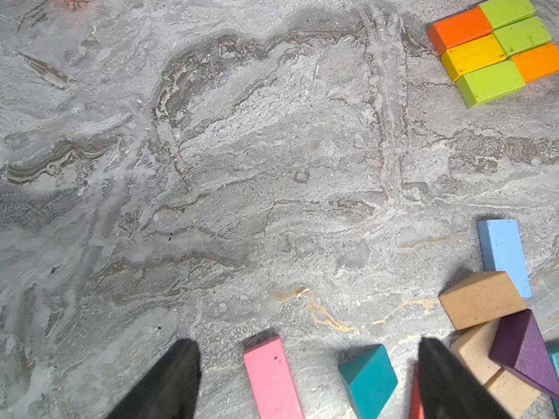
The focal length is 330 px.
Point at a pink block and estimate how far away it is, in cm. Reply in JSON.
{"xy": [266, 361], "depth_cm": 24.1}
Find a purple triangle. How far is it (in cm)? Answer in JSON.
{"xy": [520, 352], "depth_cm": 23.3}
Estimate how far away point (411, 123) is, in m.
0.321
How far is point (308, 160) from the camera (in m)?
0.299
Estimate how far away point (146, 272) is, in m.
0.260
